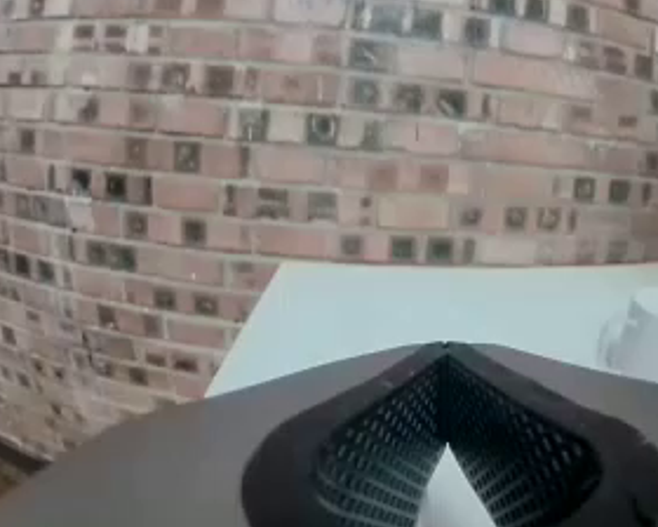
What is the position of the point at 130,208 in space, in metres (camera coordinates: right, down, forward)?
(-0.342, -0.077, 0.614)

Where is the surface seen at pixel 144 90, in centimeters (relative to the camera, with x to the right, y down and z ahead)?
(-31.7, -25.6, 54.1)

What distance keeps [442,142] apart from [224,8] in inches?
16.10

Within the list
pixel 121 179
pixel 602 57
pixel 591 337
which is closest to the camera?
pixel 591 337

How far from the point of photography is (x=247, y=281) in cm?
62.8

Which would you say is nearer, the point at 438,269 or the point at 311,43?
the point at 311,43

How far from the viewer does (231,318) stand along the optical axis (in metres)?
0.659

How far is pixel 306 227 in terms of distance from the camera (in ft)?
1.909

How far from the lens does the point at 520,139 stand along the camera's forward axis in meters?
0.485

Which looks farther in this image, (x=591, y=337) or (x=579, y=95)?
(x=579, y=95)

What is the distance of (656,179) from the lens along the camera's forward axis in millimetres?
472

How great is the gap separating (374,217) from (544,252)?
12.02 inches

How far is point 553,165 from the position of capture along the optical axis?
493mm

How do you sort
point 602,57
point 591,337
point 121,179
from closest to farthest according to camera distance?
1. point 591,337
2. point 602,57
3. point 121,179

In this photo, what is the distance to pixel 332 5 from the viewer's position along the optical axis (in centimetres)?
45.3

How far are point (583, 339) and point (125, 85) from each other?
0.766 metres

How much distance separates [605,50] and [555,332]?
0.488m

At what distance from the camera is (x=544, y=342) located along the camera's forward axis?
0.371 metres

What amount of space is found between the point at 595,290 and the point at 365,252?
0.377 meters

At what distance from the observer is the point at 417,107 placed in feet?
1.612

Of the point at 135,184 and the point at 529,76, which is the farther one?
the point at 135,184

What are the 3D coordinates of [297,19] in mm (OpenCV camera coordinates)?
(-70, -357, 469)

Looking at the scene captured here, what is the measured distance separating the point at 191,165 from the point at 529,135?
21.76 inches
